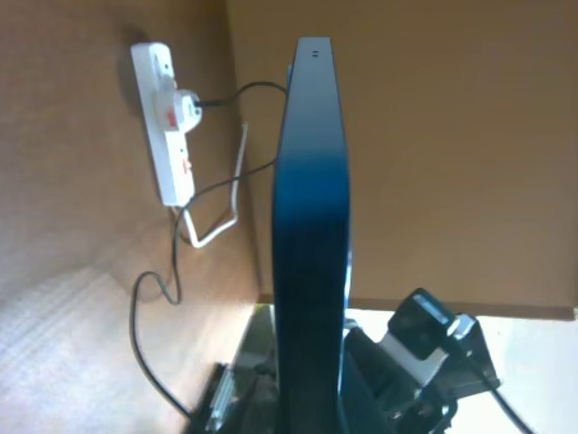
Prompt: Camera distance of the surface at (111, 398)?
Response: About 45.4 cm.

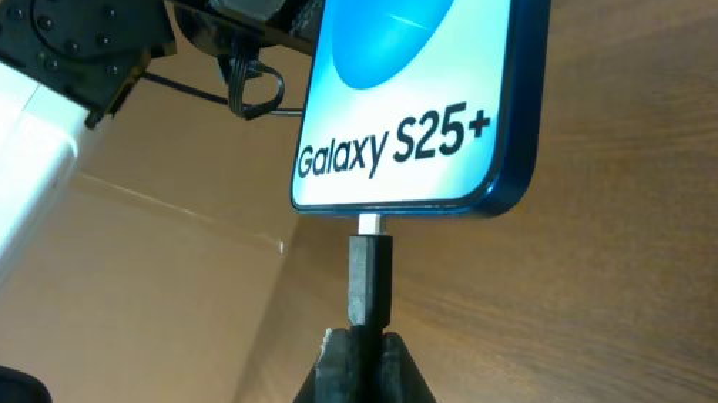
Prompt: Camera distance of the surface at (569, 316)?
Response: About 33.1 cm.

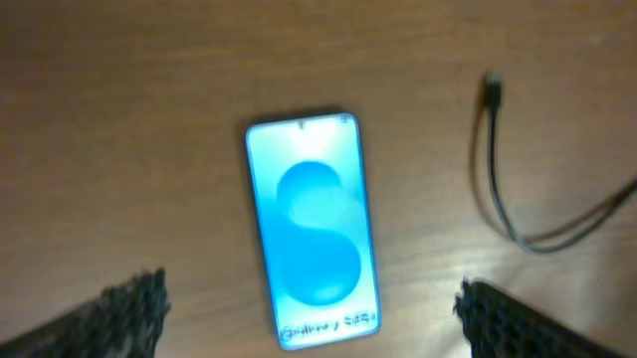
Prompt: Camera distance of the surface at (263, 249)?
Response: About 21.8 cm.

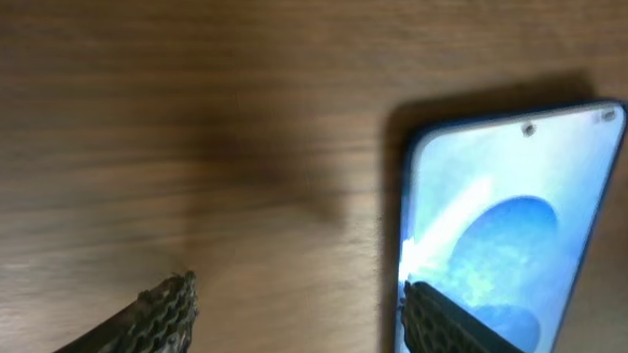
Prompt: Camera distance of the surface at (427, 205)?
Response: About 10.0 cm.

